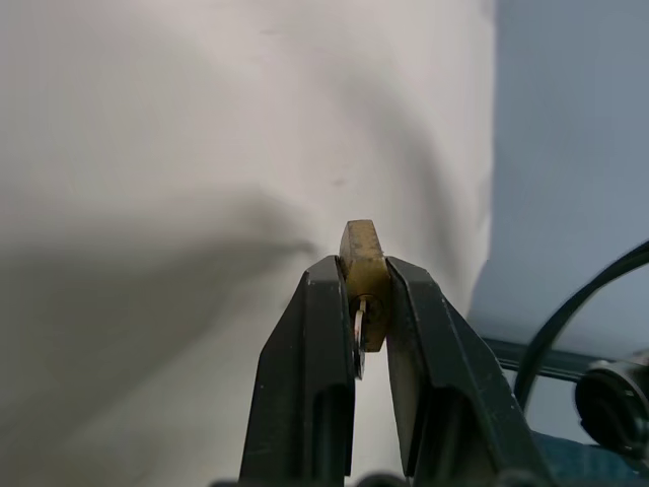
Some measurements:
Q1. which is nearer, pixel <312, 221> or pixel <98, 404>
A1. Pixel <98, 404>, I think.

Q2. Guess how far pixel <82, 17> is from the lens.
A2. It's 0.069 metres away.

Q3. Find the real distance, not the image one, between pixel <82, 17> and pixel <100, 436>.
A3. That's roughly 0.078 metres.

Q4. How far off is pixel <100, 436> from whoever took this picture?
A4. Somewhere near 0.078 metres.

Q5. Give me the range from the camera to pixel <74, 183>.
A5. Roughly 0.071 metres from the viewpoint.

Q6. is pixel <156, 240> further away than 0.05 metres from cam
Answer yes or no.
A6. Yes.

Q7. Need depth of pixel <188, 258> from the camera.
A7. Maybe 0.089 metres.

